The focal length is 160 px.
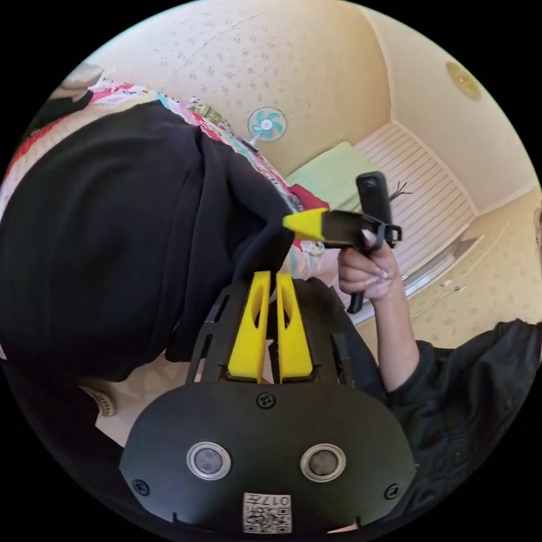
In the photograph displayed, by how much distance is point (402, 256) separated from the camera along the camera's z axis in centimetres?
195.4

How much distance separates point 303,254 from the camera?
47.1cm

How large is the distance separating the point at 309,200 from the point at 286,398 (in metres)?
1.05

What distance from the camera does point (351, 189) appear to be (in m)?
1.89

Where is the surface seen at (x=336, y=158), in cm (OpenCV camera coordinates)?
(95.9, -179.0, 191.3)

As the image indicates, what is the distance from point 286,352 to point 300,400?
0.03 metres

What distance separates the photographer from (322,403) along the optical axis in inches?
1.71

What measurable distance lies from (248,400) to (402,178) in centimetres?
314.2

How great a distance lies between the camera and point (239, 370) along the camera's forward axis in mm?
61

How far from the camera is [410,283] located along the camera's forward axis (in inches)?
59.79

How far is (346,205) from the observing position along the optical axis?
201.4cm

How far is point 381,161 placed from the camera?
1.87m

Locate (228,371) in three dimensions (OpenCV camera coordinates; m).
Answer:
(-0.020, 0.043, 0.062)

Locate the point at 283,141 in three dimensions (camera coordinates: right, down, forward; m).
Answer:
(0.127, -1.716, 1.594)

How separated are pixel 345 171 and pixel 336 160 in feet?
0.82

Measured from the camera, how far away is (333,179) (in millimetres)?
1963

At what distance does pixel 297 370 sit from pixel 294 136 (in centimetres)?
240.5
